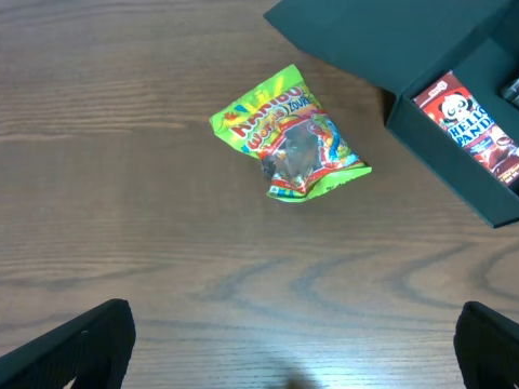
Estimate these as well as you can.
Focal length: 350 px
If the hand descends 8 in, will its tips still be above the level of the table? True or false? True.
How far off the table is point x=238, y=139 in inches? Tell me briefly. Its height is 1.8 in.
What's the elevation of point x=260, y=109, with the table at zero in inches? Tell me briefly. It's 1.5 in up.
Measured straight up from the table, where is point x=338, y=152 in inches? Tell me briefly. Its height is 1.1 in.
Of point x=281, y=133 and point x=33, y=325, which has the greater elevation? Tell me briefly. Point x=281, y=133 is higher.
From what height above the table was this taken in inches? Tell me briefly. It's 16.8 in up.
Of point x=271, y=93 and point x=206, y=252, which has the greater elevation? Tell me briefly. Point x=271, y=93 is higher.
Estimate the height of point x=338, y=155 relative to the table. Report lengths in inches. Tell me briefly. Its height is 1.1 in.
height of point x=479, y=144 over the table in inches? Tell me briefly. Its height is 2.2 in.
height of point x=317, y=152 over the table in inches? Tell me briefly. Its height is 1.4 in.
